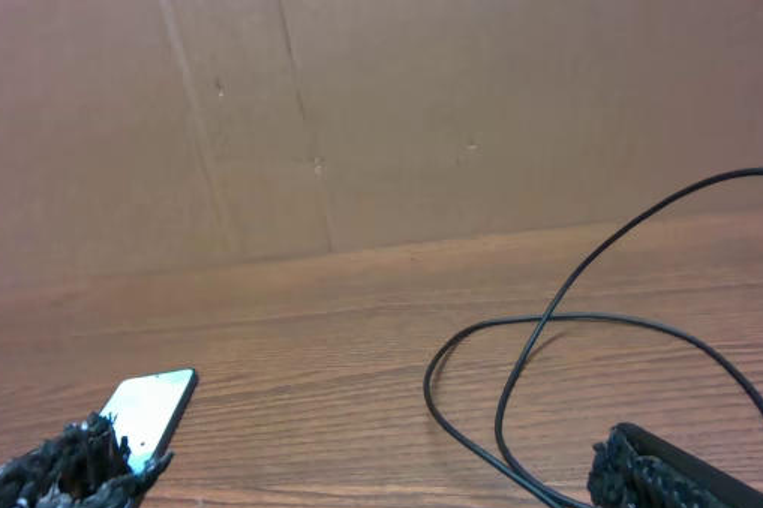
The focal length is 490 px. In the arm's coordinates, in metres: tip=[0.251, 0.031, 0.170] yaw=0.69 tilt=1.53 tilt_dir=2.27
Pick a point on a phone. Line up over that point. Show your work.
Phone: at (146, 403)
Spot straight below the gripper: below the picture
Gap right in the picture ≈ -0.227 m
Gap up in the picture ≈ 0.245 m
Picture right, in the arm's axes = (cos(yaw), sin(yaw)) = (cos(0.69), sin(0.69)) = (0.771, 0.637)
Picture up, in the arm's axes = (-sin(yaw), cos(yaw)) = (-0.637, 0.771)
Move = gap right * picture right + gap up * picture up = -0.227 * (0.771, 0.637) + 0.245 * (-0.637, 0.771) = (-0.331, 0.044) m
Goal = tip + move = (0.251, 0.031) + (-0.331, 0.044) = (-0.080, 0.075) m
Distance to move = sqrt((-0.331)^2 + 0.044^2) = 0.334 m
Already lined up (within 0.02 m)? 0.334 >= 0.02, so no
